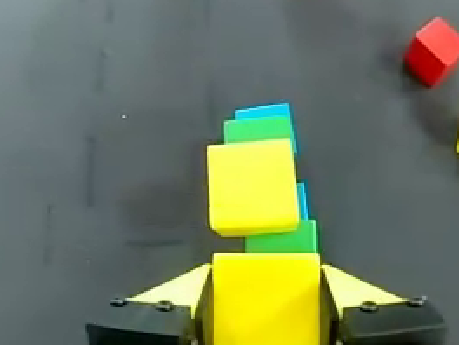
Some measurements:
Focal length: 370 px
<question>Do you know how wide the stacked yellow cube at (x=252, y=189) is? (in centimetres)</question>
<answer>3.1 cm</answer>
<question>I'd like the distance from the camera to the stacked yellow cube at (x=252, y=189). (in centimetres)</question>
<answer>12.8 cm</answer>
